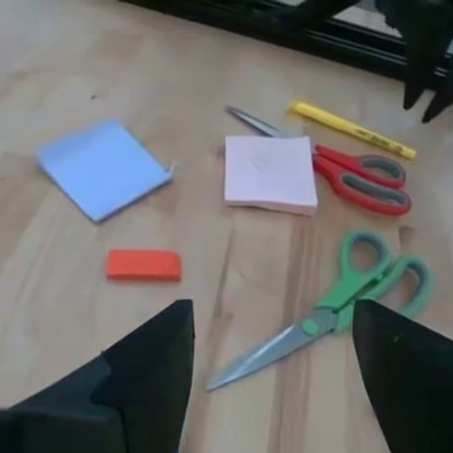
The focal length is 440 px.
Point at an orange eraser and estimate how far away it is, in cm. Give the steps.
Position in the image: (142, 263)
Edge pixels: (106, 265), (181, 265)
Size in pixels = 181 - 106 = 75 px
Real size ~ 5.0 cm
Distance = focal length * real size / size in pixels = 440 * 5.0 / 75 = 29.3 cm
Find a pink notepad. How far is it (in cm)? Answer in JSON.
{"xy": [270, 172], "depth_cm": 36.7}
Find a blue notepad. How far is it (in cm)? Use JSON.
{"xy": [106, 166], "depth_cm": 34.3}
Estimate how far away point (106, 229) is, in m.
0.31
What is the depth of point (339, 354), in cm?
28.9
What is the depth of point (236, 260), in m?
0.32
